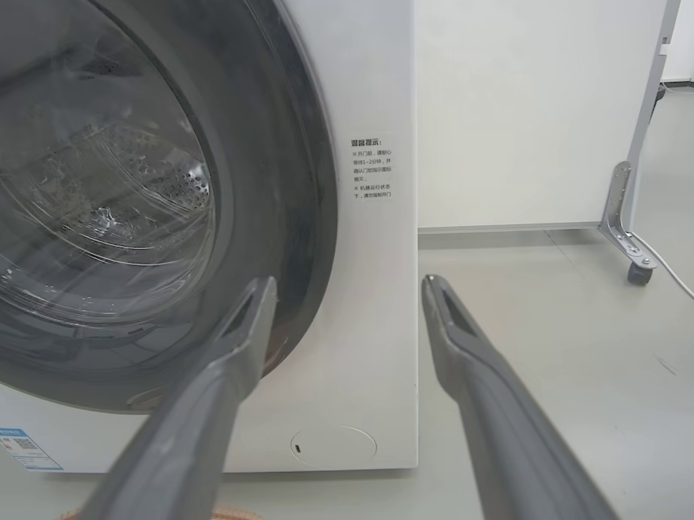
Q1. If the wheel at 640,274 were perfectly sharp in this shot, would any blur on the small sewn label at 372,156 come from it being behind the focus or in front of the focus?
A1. in front of the focus

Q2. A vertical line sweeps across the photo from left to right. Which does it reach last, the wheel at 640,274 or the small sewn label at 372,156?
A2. the wheel

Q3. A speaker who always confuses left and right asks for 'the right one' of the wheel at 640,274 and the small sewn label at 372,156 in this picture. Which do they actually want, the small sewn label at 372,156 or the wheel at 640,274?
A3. the small sewn label

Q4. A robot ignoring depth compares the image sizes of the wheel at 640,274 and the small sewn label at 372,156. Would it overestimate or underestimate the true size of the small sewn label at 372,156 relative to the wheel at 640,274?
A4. overestimate

